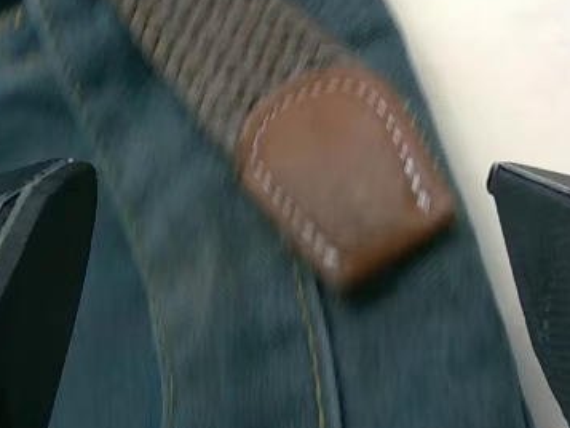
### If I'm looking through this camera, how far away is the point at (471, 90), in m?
From where the picture was taken, the point at (471, 90) is about 0.131 meters away.

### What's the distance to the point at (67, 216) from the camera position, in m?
The distance from the camera to the point at (67, 216) is 0.082 meters.

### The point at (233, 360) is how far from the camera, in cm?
In camera coordinates, the point at (233, 360) has a depth of 11.3 centimeters.

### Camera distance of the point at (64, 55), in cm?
From the viewpoint of this photo, the point at (64, 55) is 14.9 centimeters away.

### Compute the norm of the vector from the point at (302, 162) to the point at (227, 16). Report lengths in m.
Going straight from the point at (302, 162) to the point at (227, 16) covers 0.042 meters.

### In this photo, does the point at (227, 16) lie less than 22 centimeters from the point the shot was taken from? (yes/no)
yes

